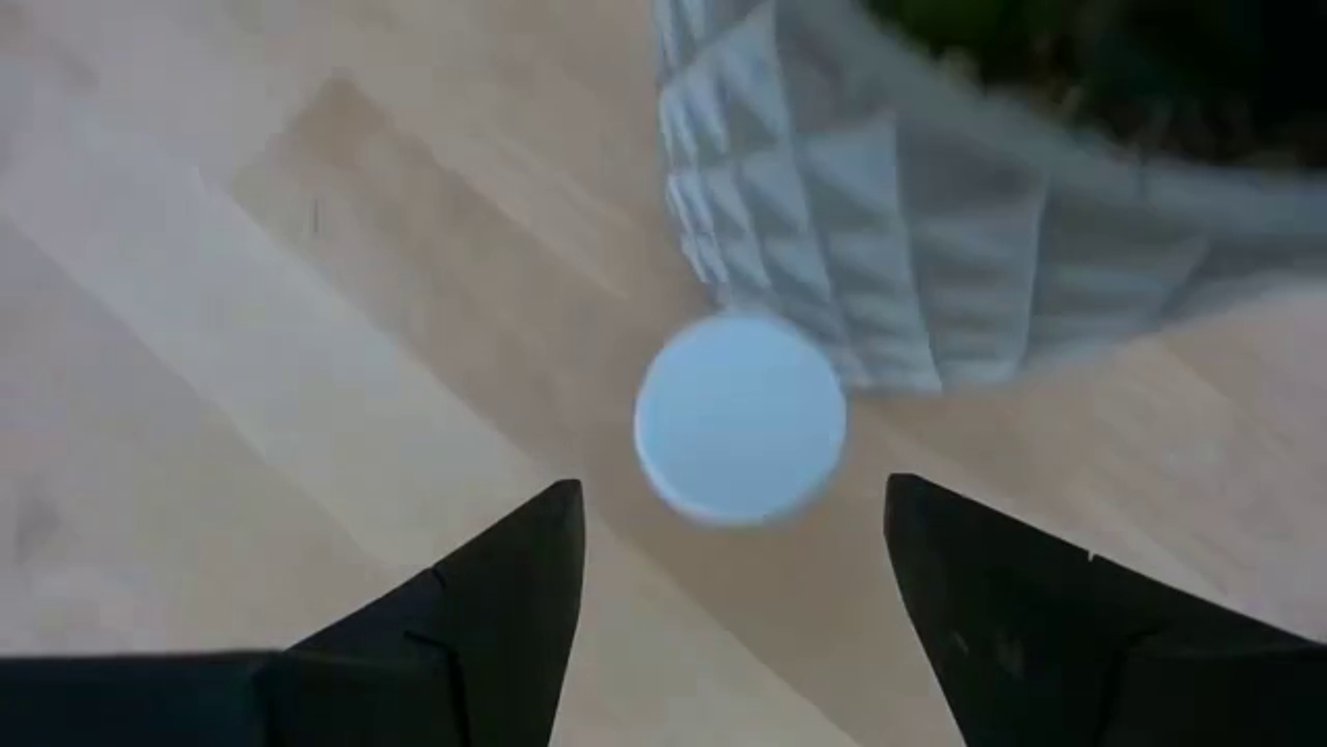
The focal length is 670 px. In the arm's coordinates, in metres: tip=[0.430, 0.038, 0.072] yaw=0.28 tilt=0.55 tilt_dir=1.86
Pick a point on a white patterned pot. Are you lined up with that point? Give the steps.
White patterned pot: at (969, 247)
Going straight down, the gripper lands at: (728, 498)
Gap right in the image ~ 0.031 m
Gap up in the image ~ 0.032 m
Image right, in the arm's axes = (cos(yaw), sin(yaw)) = (cos(0.28), sin(0.28)) = (0.961, 0.276)
Image up, in the arm's axes = (-sin(yaw), cos(yaw)) = (-0.276, 0.961)
Move = gap right * image right + gap up * image up = 0.031 * (0.961, 0.276) + 0.032 * (-0.276, 0.961) = (0.021, 0.039) m
Goal = tip + move = (0.430, 0.038) + (0.021, 0.039) = (0.451, 0.077) m
Distance to move = sqrt(0.021**2 + 0.039**2) = 0.044 m
Lined up (within 0.02 m)? 0.044 >= 0.02, so no
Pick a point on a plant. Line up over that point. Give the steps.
Plant: at (1187, 73)
Going straight down, the gripper lands at: (728, 498)
Gap right in the image ~ 0.045 m
Gap up in the image ~ 0.041 m
Image right, in the arm's axes = (cos(yaw), sin(yaw)) = (cos(0.28), sin(0.28)) = (0.961, 0.276)
Image up, in the arm's axes = (-sin(yaw), cos(yaw)) = (-0.276, 0.961)
Move = gap right * image right + gap up * image up = 0.045 * (0.961, 0.276) + 0.041 * (-0.276, 0.961) = (0.032, 0.052) m
Goal = tip + move = (0.430, 0.038) + (0.032, 0.052) = (0.462, 0.090) m
Distance to move = sqrt(0.032**2 + 0.052**2) = 0.061 m
Already lined up (within 0.02 m)? 0.061 >= 0.02, so no
